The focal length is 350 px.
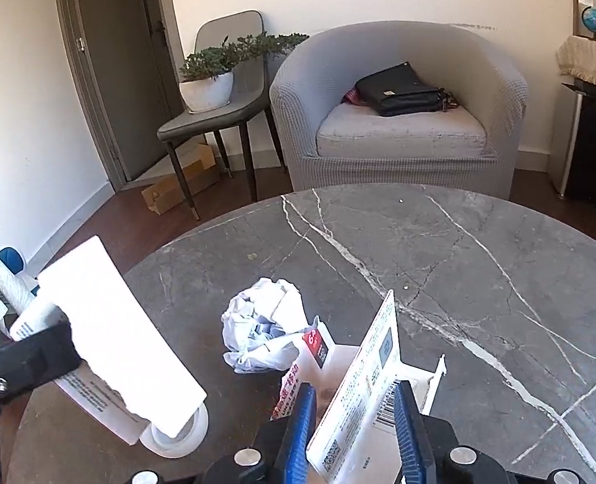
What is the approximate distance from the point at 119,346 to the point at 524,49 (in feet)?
5.303

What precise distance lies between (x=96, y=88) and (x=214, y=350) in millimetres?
2383

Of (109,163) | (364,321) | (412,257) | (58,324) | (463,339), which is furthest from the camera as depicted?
(109,163)

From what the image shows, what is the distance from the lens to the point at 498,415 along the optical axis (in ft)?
0.402

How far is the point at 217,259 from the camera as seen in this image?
0.267 m

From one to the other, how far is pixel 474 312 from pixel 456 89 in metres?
1.093

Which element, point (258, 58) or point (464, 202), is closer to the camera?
point (464, 202)

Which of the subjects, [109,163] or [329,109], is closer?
[329,109]

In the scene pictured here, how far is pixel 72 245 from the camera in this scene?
5.654 feet

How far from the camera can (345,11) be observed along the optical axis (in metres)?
1.223

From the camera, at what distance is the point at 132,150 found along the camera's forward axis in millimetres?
2236

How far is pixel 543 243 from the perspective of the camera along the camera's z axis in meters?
0.208

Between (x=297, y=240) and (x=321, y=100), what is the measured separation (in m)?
0.881

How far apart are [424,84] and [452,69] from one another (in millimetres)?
126

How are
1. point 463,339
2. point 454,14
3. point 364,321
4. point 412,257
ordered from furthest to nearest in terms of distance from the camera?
point 454,14 → point 412,257 → point 364,321 → point 463,339

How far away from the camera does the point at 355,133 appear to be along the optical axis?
3.056 feet

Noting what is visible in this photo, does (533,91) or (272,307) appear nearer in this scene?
(272,307)

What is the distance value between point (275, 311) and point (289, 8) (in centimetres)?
153.3

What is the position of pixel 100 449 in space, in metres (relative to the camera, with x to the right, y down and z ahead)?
(-0.121, 0.110, 0.150)

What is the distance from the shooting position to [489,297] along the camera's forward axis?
0.181m

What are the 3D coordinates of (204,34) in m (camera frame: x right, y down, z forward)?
(-0.471, -0.983, 1.375)

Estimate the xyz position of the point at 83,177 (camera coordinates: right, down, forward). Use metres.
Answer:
(-1.411, -0.471, 1.931)

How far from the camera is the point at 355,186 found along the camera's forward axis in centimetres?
31.9
